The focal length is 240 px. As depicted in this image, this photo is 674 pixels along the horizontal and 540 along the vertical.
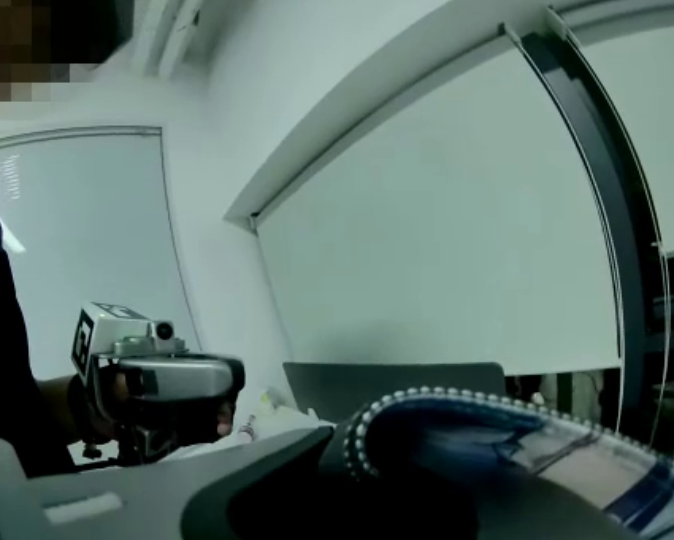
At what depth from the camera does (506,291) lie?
442mm

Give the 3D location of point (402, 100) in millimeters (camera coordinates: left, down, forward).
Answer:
(-164, -448, 564)

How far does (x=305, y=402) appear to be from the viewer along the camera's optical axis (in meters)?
0.734

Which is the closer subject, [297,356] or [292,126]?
[292,126]

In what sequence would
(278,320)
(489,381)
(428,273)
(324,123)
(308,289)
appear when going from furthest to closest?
(278,320)
(308,289)
(324,123)
(428,273)
(489,381)

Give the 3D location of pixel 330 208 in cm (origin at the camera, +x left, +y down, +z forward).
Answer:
(2.0, -19.4, 75.5)

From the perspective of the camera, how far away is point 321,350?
84.4cm

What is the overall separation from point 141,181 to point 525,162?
1231 mm

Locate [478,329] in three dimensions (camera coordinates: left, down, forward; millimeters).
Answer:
(-325, 128, 483)

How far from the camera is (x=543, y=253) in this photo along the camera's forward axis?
15.38 inches

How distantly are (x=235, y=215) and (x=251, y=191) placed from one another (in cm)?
17.9

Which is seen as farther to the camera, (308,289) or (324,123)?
(308,289)

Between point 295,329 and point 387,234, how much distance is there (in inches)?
21.48

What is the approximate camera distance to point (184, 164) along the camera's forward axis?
91.8cm

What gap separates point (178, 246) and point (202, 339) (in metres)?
0.366

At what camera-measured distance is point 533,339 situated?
40.1cm

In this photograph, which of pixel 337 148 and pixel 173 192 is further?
pixel 173 192

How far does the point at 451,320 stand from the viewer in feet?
1.725

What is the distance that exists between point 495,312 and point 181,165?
1.229m

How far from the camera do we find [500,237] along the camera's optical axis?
0.448 metres

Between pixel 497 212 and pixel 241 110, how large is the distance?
0.954 meters

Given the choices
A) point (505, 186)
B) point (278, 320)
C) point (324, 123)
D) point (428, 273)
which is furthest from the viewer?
point (278, 320)

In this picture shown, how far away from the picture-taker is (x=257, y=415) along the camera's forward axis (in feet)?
2.772
